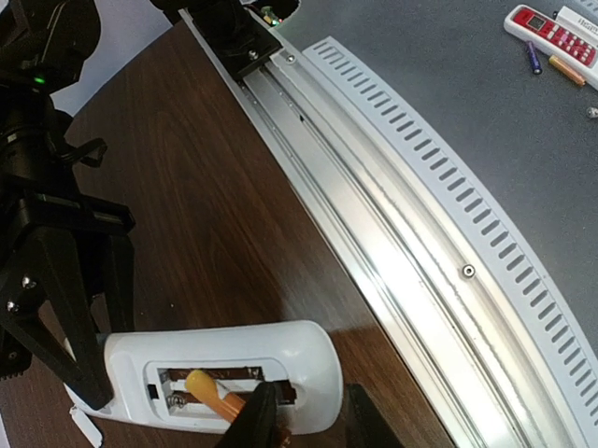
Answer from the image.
Prompt: From the orange battery seen at (555, 61), is the slim orange-red cylindrical battery seen at (215, 396) down or up in the frame?
A: up B: down
Response: B

Prompt: If the slim orange-red cylindrical battery seen at (215, 396) stays put, does the orange battery seen at (555, 61) need a nudge closer to the camera or farther from the camera to meet it?
A: farther B: closer
Response: B

Prompt: Destination is the slim orange-red cylindrical battery seen at (215, 396). Moving the white remote control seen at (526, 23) there: closer to the camera or farther from the camera?
A: closer B: farther
Response: A

Prompt: Would the orange battery seen at (555, 61) have to shift to the right or to the left to be centred horizontally in the shot?
A: right B: left
Response: B

Prompt: which direction does the slim orange-red cylindrical battery seen at (215, 396) need to be dragged to reach the white remote control, right or left?
A: right B: left
Response: A

